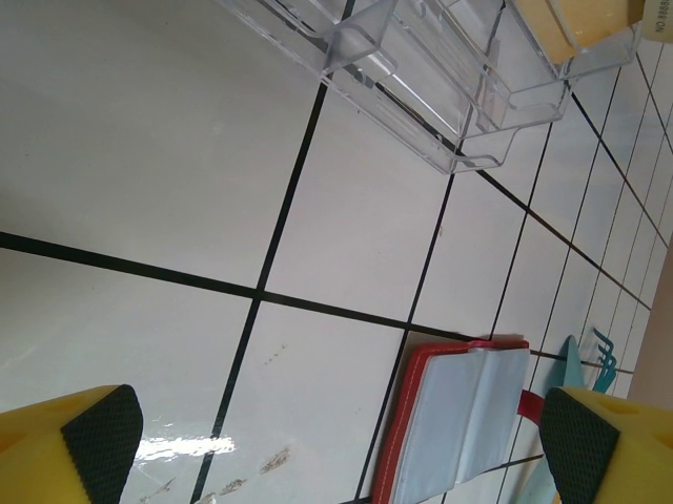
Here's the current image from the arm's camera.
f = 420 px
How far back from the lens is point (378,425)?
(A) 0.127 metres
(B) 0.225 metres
B
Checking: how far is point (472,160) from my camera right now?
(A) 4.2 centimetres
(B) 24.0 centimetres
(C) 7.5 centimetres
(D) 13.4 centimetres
B
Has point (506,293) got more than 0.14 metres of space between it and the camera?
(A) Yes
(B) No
A
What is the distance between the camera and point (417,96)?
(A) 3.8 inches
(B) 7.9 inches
B
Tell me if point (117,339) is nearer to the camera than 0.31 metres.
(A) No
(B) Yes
B
